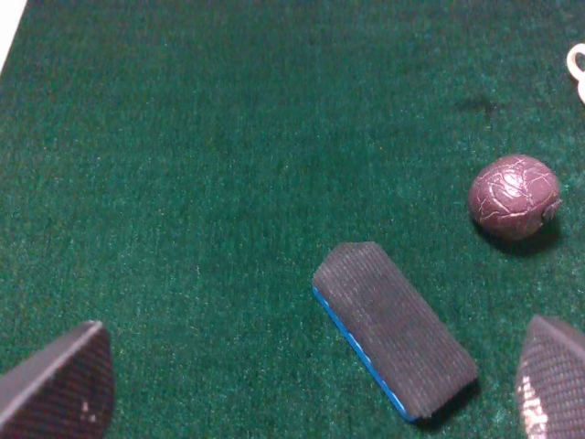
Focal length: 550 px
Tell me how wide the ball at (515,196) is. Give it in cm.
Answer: Maybe 5.9 centimeters.
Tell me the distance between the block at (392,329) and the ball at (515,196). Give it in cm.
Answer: roughly 12.7 centimeters
